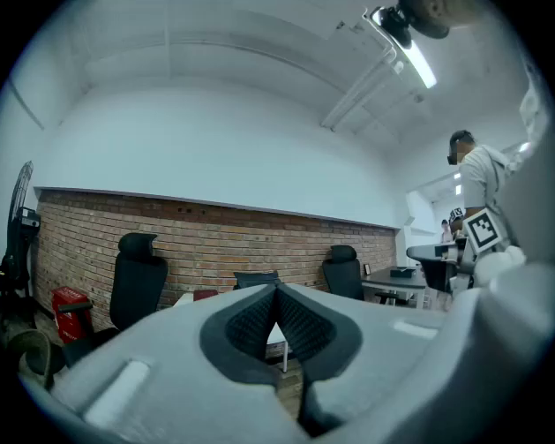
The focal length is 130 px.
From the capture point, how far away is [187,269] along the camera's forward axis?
2.776ft

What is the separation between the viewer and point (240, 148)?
1021 mm

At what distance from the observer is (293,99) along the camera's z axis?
4.743 ft

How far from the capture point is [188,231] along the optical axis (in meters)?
0.902

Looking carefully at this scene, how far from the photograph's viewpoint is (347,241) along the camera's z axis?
148.7cm

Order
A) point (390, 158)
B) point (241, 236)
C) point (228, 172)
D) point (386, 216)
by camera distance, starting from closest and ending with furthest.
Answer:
1. point (228, 172)
2. point (241, 236)
3. point (386, 216)
4. point (390, 158)

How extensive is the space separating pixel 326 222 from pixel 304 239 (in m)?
0.359

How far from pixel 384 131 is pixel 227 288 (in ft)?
11.043

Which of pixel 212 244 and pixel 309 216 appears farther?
pixel 309 216

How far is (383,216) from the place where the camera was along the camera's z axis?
1.701m

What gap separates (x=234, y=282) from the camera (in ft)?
3.140

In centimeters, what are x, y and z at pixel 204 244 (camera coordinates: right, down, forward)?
(-55.7, 16.8, 93.2)

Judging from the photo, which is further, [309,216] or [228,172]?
[309,216]

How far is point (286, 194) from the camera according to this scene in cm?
110.9

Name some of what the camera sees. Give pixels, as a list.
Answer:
- bag (256, 279)

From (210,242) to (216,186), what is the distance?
423 mm

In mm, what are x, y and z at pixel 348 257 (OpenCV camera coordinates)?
(726, 364, 1254)

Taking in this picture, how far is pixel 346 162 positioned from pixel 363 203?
0.583 m
